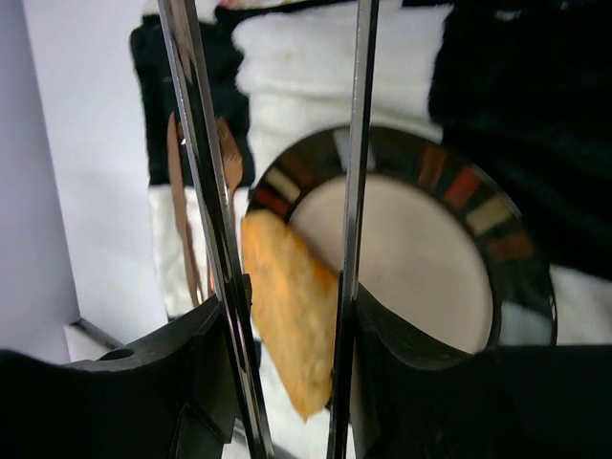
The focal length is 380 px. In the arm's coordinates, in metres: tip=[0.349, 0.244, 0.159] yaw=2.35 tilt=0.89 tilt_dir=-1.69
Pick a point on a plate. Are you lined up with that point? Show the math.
Plate: pixel (453, 262)
Going straight down, the gripper lands at: (410, 231)
Offset right in the picture ≈ 0.027 m
Offset up in the picture ≈ -0.015 m
Picture right, in the arm's axes = (cos(yaw), sin(yaw)) = (cos(2.35), sin(2.35)) = (-0.703, 0.711)
Picture up, in the arm's axes = (-sin(yaw), cos(yaw)) = (-0.711, -0.703)
Move = offset right × picture right + offset up × picture up = 0.027 × (-0.703, 0.711) + (-0.015) × (-0.711, -0.703) = (-0.008, 0.030) m
Target = tip + move = (0.349, 0.244) + (-0.008, 0.030) = (0.341, 0.274) m
Distance to move = √((-0.008)² + 0.030²) = 0.031 m
Lined up (within 0.02 m)? 0.031 ≥ 0.02, so no
